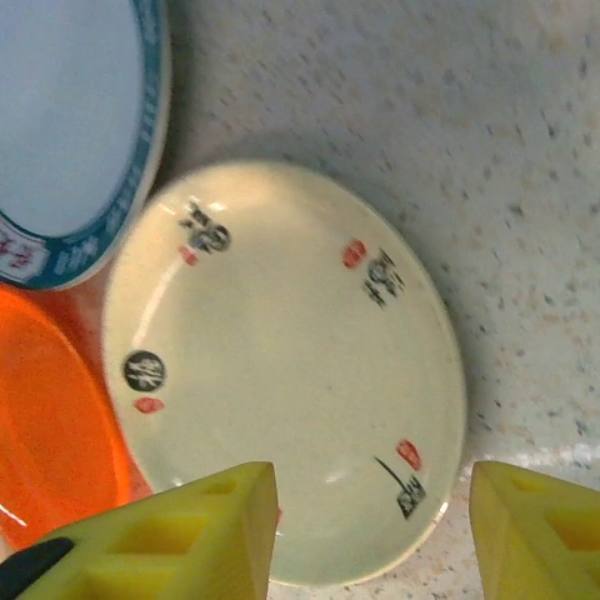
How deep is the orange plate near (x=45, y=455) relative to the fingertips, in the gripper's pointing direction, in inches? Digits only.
5.1
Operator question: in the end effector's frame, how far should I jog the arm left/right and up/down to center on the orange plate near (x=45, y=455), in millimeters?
left by 174 / down by 115
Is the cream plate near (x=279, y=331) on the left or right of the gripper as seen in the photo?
left
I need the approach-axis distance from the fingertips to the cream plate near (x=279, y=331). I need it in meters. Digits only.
0.093
